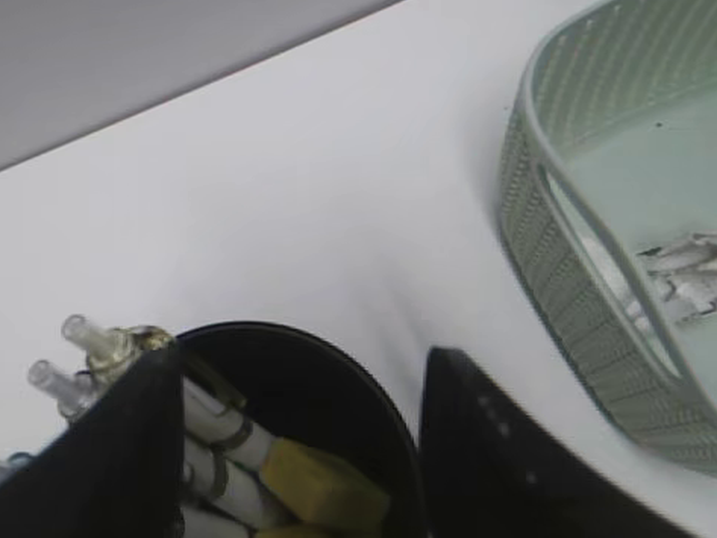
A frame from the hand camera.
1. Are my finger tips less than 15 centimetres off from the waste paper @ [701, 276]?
no
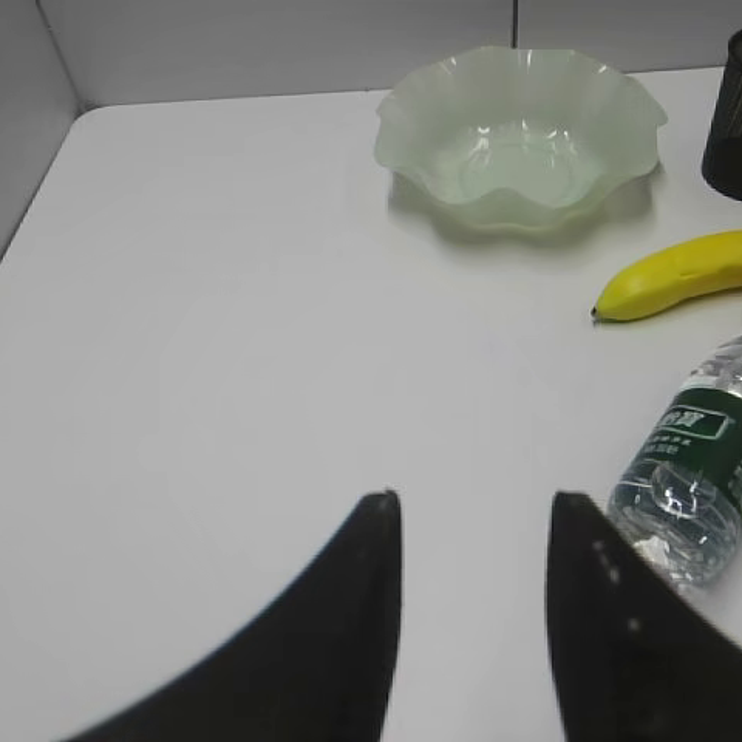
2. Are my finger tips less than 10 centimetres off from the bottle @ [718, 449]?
no
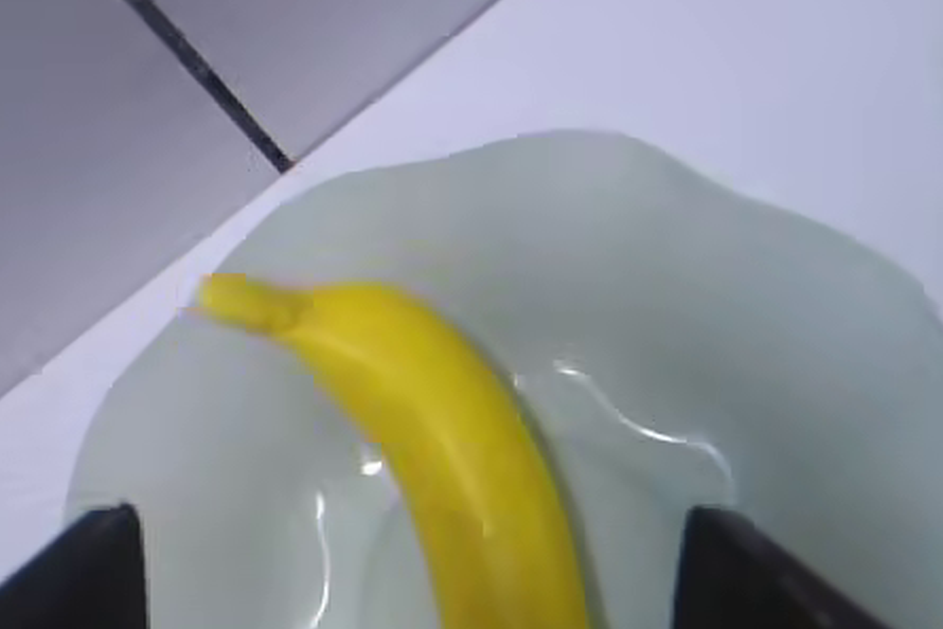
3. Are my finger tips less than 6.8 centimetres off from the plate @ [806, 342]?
no
